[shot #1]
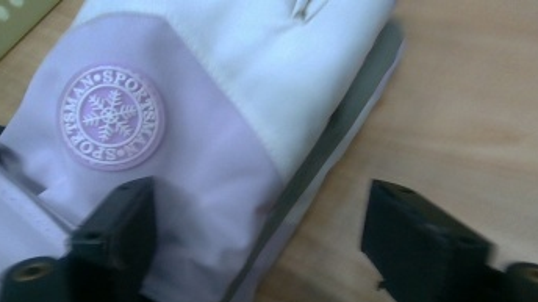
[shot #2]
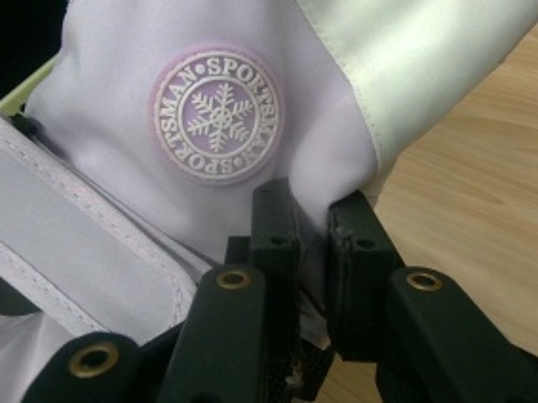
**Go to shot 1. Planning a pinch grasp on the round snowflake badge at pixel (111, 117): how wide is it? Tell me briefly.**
It measures about 3.3 centimeters.

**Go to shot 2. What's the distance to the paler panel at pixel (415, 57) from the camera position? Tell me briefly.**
The camera is 8.1 centimeters from the paler panel at pixel (415, 57).

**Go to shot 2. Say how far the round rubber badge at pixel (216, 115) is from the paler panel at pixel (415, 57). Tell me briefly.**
Somewhere around 4.1 centimeters.

